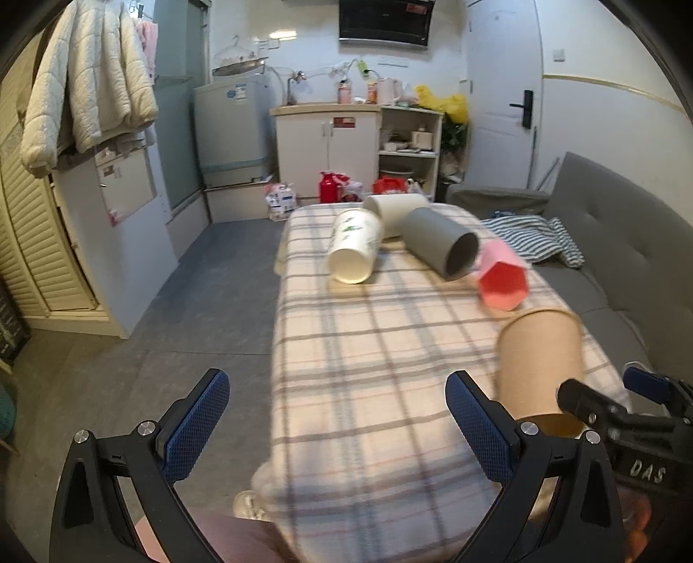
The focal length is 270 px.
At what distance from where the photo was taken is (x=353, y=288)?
32.0 centimetres

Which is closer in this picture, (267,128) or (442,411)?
(442,411)

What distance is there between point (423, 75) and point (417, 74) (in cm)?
5.5

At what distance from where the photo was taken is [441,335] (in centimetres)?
25.6

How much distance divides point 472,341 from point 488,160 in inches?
75.74

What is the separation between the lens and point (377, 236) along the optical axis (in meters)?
0.328

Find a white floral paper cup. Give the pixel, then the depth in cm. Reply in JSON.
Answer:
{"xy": [355, 251], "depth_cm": 29.4}

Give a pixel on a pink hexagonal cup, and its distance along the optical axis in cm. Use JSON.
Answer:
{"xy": [503, 277], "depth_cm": 27.0}

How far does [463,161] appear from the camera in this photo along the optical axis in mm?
1896

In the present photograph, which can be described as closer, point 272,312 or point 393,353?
point 393,353

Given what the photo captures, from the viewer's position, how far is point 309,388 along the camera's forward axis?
213 mm

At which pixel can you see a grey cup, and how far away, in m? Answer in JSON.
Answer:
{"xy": [442, 247], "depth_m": 0.304}

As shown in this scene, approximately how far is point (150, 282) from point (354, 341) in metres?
1.286

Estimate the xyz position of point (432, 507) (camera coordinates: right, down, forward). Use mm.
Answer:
(64, 143, 129)

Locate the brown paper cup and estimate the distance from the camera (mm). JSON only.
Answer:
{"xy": [539, 360], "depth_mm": 142}

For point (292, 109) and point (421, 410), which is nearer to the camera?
point (421, 410)

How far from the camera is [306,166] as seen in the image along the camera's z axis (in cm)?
173.5

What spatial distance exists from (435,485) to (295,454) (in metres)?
0.104

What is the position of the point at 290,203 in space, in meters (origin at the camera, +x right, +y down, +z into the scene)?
(-0.318, -0.641, 1.753)

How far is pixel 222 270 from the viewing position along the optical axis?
1.320m

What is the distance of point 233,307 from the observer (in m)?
1.085
